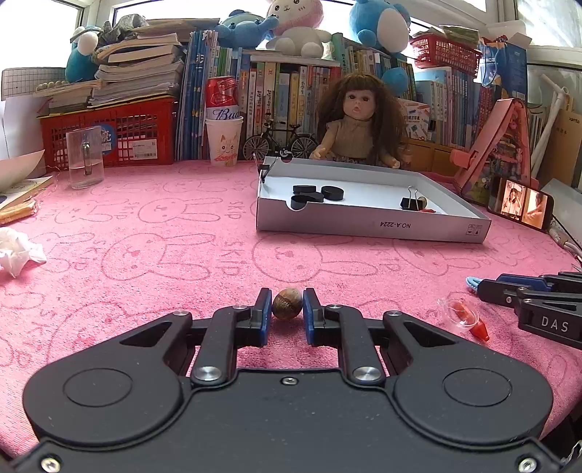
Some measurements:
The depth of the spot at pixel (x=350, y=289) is 8.1 inches.
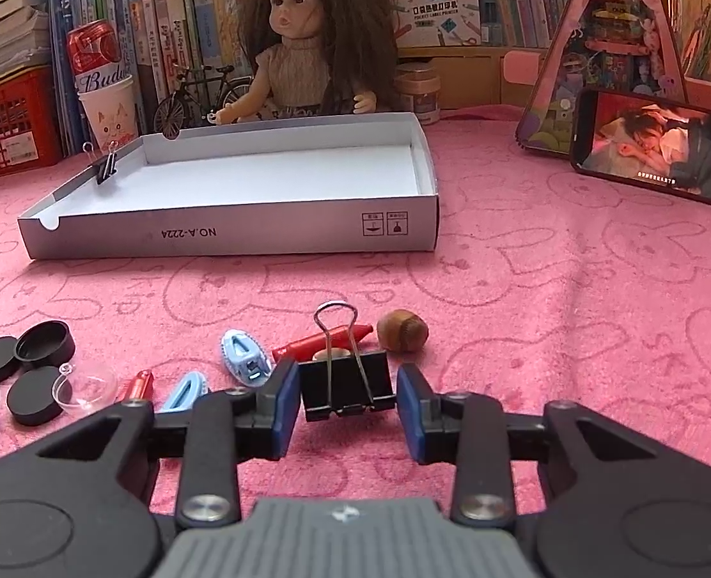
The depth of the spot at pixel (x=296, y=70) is 19.9 inches.
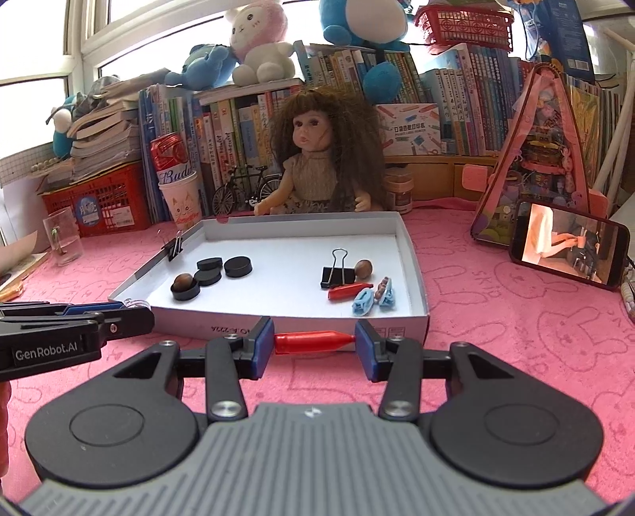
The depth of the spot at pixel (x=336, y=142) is 16.9 inches.
